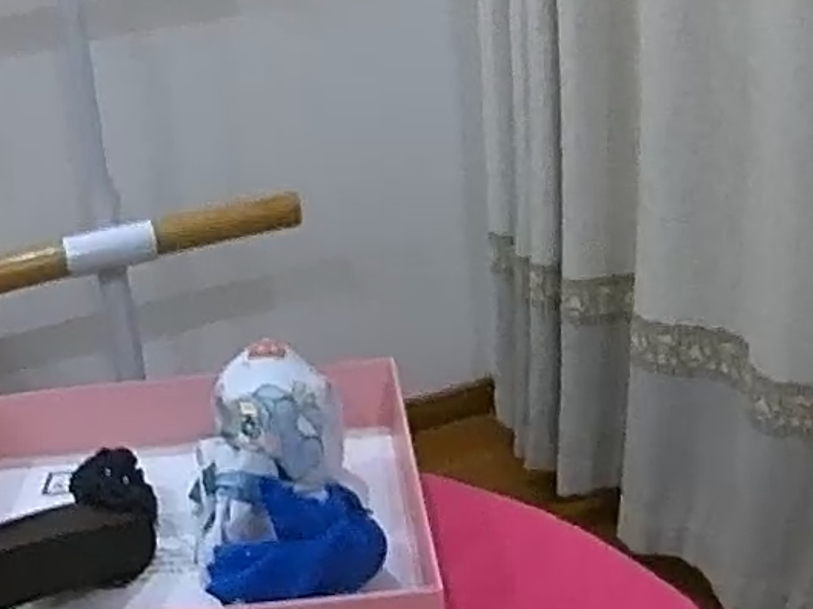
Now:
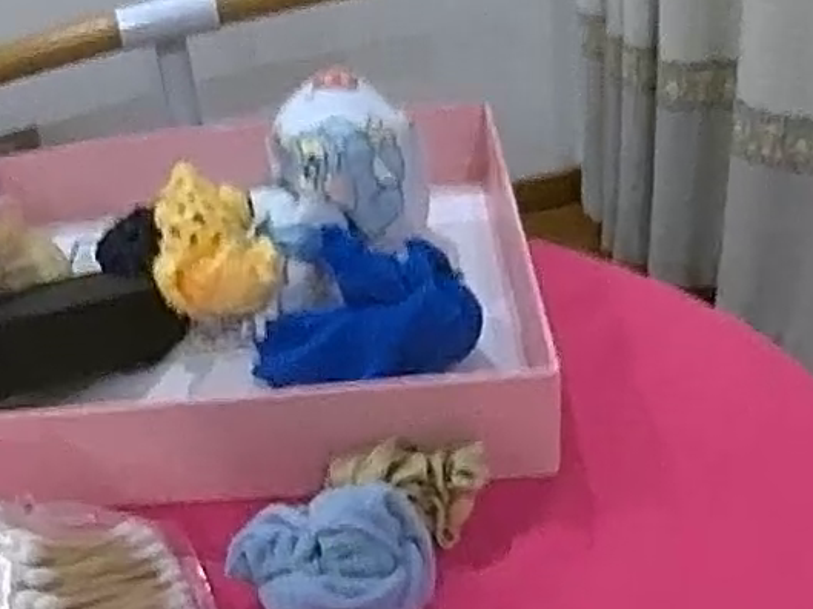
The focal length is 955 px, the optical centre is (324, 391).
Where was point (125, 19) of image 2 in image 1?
[71, 248]
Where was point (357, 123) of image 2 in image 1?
[284, 389]
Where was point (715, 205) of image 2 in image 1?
[619, 411]
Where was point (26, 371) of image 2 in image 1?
[27, 587]
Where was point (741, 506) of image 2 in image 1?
out of view
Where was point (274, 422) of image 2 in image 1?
out of view
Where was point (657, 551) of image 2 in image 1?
out of view
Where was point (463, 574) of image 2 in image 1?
out of view
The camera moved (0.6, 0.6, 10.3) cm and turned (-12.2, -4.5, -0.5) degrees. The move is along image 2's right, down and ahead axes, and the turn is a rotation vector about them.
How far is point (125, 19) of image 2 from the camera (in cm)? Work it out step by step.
Same point in image 1: (71, 248)
Lens distortion: too large to triangulate
Depth ~ 113.1 cm
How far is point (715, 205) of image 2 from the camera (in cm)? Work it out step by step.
Same point in image 1: (619, 411)
Lens distortion: too large to triangulate
Depth ~ 140.3 cm
